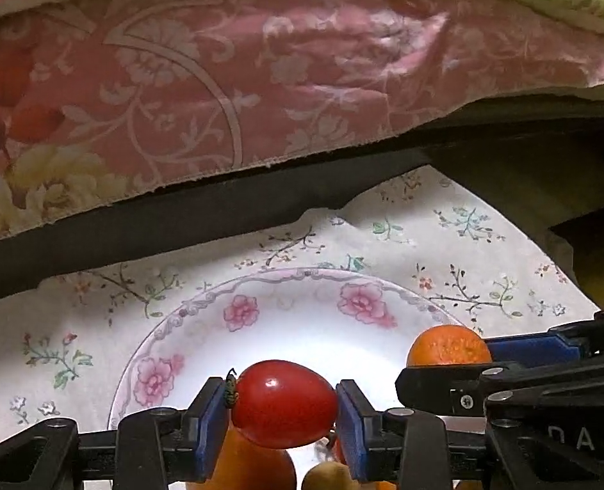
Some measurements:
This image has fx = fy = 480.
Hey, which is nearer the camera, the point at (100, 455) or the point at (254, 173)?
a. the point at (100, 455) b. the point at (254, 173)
a. the point at (100, 455)
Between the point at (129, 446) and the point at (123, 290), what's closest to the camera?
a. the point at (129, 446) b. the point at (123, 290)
a. the point at (129, 446)
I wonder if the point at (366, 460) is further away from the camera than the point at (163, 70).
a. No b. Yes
a. No
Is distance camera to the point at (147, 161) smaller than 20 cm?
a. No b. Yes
a. No
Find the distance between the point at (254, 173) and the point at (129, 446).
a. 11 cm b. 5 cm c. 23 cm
c. 23 cm
